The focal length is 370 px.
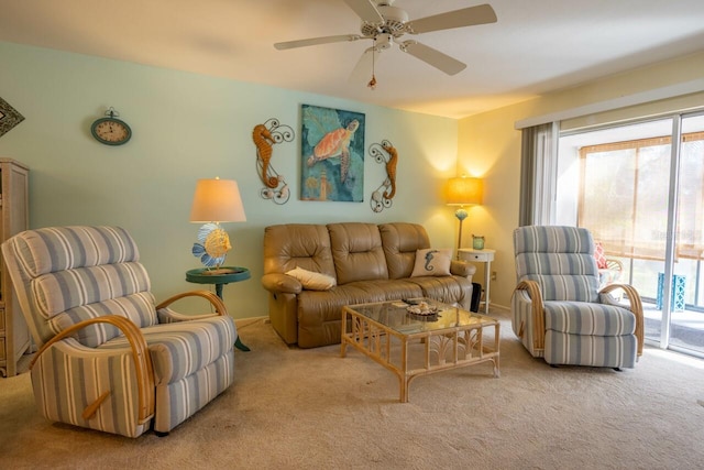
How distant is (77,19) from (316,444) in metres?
3.08

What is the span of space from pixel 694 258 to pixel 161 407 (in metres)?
5.05

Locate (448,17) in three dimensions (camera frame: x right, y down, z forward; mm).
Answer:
(487, -1101, 1893)

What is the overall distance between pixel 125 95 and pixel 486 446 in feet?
12.4

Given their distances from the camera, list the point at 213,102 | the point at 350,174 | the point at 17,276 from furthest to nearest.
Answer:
the point at 350,174, the point at 213,102, the point at 17,276

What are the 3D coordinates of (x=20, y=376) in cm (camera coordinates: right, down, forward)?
(-222, 95, 250)

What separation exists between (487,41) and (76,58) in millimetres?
3314

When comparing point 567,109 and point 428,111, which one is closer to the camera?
point 567,109

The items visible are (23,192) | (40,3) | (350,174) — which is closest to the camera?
(40,3)

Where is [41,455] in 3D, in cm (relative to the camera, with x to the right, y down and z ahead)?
(-141, 100, 170)

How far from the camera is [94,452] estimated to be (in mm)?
1720

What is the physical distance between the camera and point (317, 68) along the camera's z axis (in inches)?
131

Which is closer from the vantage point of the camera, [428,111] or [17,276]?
[17,276]

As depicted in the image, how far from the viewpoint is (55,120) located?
3.08 m

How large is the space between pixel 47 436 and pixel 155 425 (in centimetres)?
54

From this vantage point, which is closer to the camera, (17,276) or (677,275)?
(17,276)

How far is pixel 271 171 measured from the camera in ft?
12.9

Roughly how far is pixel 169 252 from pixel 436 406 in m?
2.71

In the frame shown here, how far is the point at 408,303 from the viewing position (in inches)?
119

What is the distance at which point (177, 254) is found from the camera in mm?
3561

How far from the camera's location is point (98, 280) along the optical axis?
83.9 inches

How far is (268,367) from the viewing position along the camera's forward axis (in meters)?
2.73

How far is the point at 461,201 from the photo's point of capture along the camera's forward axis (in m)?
4.64
